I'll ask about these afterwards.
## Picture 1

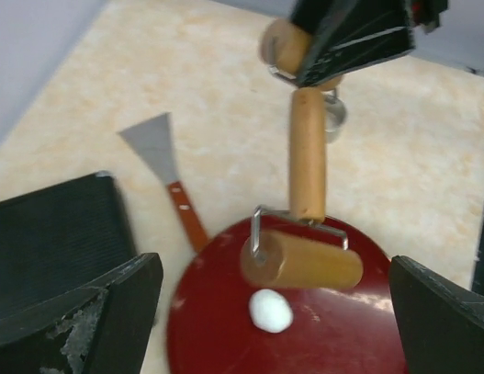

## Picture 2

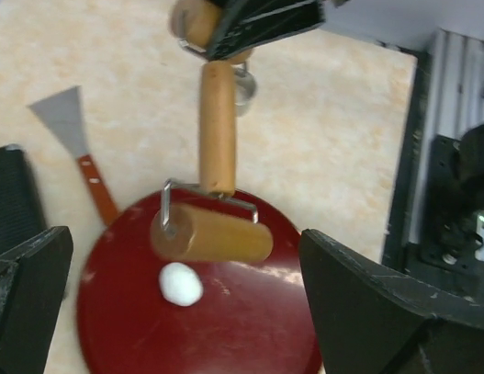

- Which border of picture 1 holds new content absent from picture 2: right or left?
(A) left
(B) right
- (A) left
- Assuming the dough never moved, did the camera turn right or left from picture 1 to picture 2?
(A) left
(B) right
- (B) right
